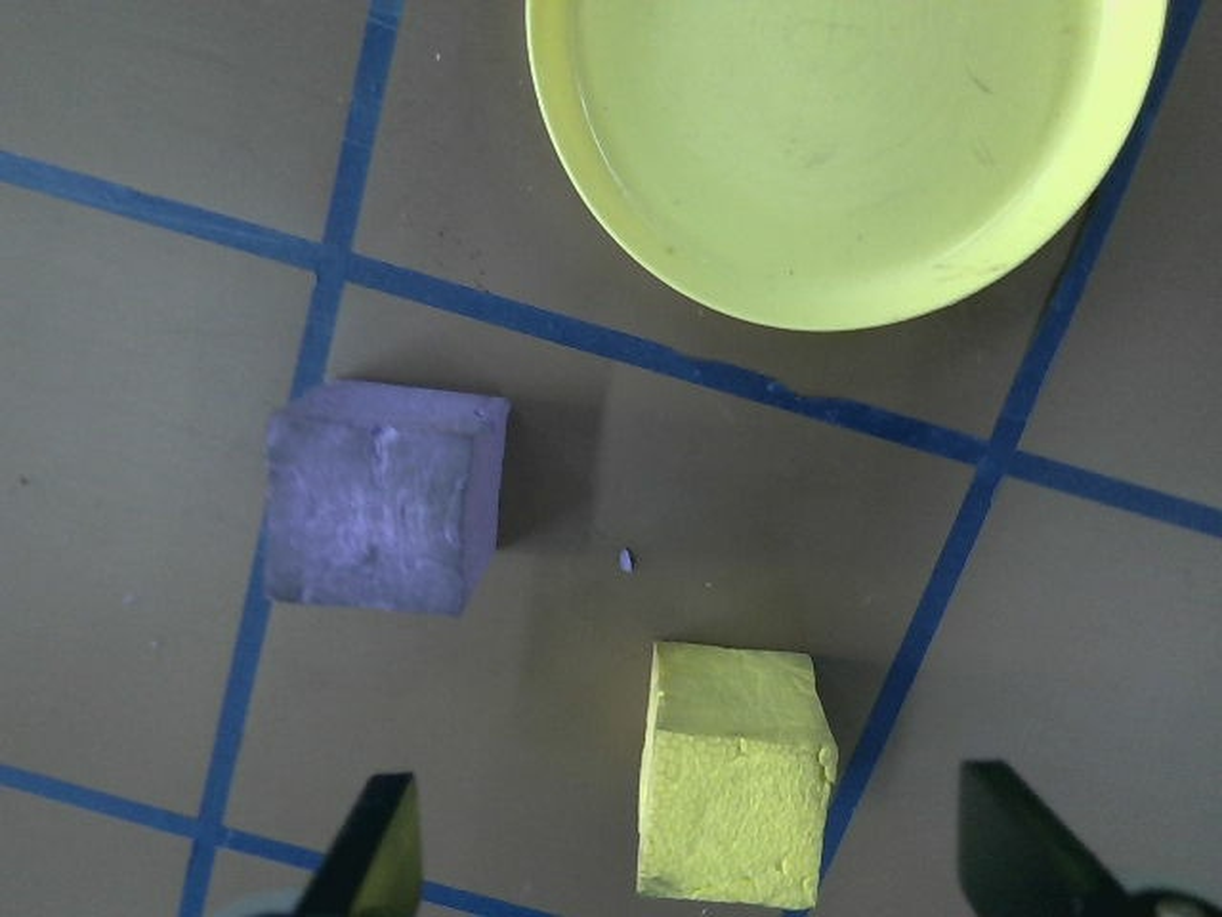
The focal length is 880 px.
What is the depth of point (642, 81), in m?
0.274
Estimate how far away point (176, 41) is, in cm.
28.1
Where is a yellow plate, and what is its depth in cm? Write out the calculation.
Location: (841, 134)
Opposite edges: (562, 166), (1110, 166)
Size in pixels = 1110 - 562 = 548 px
True size ~ 16.4 cm
Depth = focal length * true size / size in pixels = 880 * 16.4 / 548 = 26.3 cm
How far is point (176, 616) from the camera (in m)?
0.333
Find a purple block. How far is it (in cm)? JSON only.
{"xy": [384, 497], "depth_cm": 25.5}
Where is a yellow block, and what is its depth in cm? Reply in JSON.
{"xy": [736, 774], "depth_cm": 27.2}
